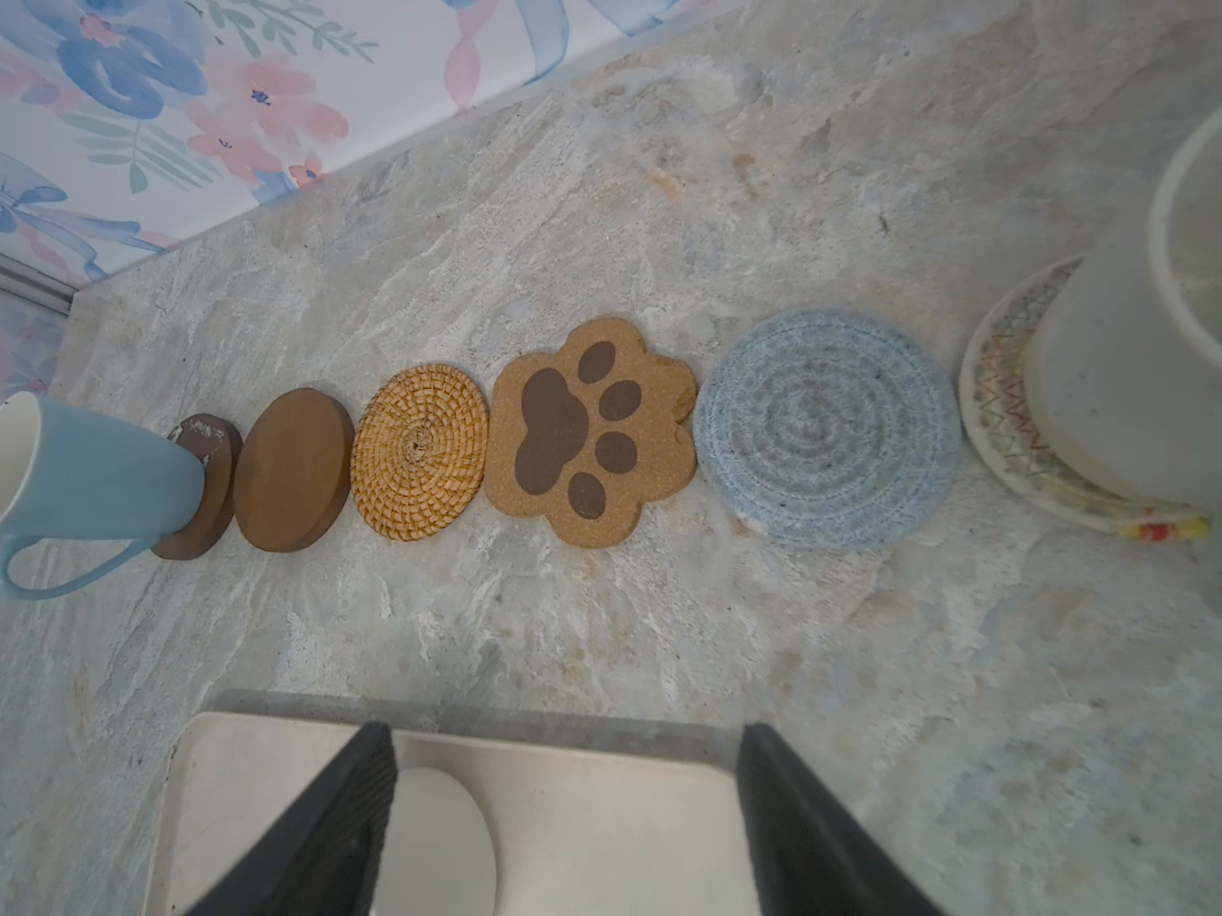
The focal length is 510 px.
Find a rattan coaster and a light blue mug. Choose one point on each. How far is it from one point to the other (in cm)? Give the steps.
Rattan coaster: pixel (417, 463), depth ≈ 32.0 cm
Light blue mug: pixel (71, 472), depth ≈ 31.4 cm
Offset in the image plane ≈ 21.0 cm
Depth offset = 32.0 − 31.4 = 0.6 cm
Total distance = √(offset in the image plane² + depth offset²) = √(21.0² + 0.6²) = 21.0 cm
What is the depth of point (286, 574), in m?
0.353
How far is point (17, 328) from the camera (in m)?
0.613
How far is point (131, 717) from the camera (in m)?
0.386
